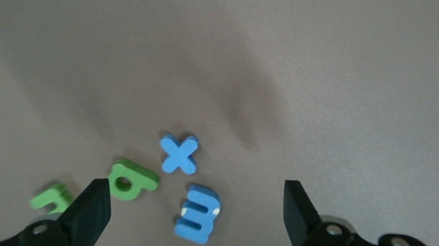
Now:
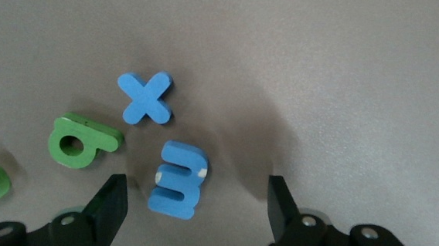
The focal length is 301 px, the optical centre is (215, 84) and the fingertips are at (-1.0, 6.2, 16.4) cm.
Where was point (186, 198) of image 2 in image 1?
[203, 229]
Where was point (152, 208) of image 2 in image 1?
[177, 234]
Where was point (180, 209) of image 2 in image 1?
[197, 236]
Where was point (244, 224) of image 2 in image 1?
out of view
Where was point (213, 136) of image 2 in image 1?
[226, 185]
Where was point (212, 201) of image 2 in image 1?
[221, 232]
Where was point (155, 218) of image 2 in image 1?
[178, 241]
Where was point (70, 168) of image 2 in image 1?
[121, 199]
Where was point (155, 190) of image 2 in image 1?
[180, 221]
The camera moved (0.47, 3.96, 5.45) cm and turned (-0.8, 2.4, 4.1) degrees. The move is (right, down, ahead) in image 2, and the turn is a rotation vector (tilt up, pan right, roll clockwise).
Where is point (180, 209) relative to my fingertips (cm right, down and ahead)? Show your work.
Match in image 1: (197, 236)
Lens distortion: small, but the point shifts too little to triangulate reliably
Estimated depth ≈ 14.4 cm
Right of the camera = (x - centre x) · depth / focal length = (180 - 215) · 14.4 / 301 = -1.7 cm
Down from the camera = (y - centre y) · depth / focal length = (209 - 84) · 14.4 / 301 = 6.0 cm
From the fingertips = (right, down, depth) - fingertips = (-1.7, 6.0, 14.4) - (-1.0, 6.2, 16.4) = (-0.7, -0.2, -2.0) cm
Would closing now pinch that exact spot? yes
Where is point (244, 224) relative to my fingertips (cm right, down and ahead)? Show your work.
Match in image 1: out of view, so can't triangulate
Estimated depth ≈ 15.7 cm
Right of the camera = (x - centre x) · depth / focal length = (244 - 215) · 15.7 / 301 = 1.5 cm
Down from the camera = (y - centre y) · depth / focal length = (224 - 84) · 15.7 / 301 = 7.3 cm
From the fingertips = (right, down, depth) - fingertips = (1.5, 7.3, 15.7) - (-1.0, 6.2, 16.4) = (2.5, 1.1, -0.7) cm
Would closing now pinch that exact spot? maybe
